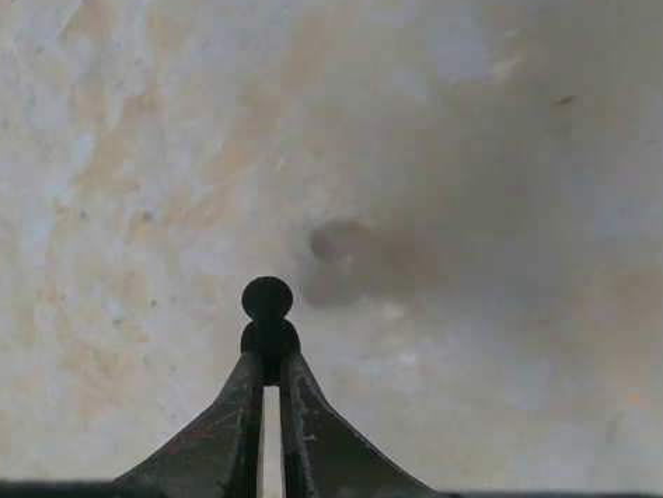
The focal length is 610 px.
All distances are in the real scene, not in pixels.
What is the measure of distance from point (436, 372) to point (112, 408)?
147 mm

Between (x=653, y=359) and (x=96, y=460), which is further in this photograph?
(x=96, y=460)

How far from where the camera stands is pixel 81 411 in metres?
0.254

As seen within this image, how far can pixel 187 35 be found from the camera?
0.151 meters

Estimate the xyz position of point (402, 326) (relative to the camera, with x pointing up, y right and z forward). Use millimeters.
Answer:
(-20, 18, 158)

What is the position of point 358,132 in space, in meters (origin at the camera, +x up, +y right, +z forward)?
(0.027, 0.006, 0.142)

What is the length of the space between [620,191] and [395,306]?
59 mm

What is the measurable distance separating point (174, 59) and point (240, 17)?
2.4cm

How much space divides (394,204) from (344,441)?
0.069 metres

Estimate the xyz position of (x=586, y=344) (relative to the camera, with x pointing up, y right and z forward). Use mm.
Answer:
(-21, 57, 137)

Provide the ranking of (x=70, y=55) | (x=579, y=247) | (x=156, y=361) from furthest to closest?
(x=156, y=361) → (x=70, y=55) → (x=579, y=247)

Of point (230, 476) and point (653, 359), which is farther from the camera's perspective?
point (653, 359)

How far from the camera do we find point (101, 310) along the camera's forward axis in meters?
0.216

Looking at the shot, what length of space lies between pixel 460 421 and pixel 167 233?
10.1 cm

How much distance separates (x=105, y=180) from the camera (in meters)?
0.186

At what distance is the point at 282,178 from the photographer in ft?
0.513

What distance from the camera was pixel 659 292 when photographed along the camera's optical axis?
0.126m

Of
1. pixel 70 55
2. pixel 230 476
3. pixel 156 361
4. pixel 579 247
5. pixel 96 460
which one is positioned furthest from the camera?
pixel 96 460

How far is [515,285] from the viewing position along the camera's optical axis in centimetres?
13.9

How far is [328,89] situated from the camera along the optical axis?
5.52 inches

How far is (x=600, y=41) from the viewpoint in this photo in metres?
0.113

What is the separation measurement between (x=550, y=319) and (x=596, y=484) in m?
0.047

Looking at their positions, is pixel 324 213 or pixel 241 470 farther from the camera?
pixel 324 213
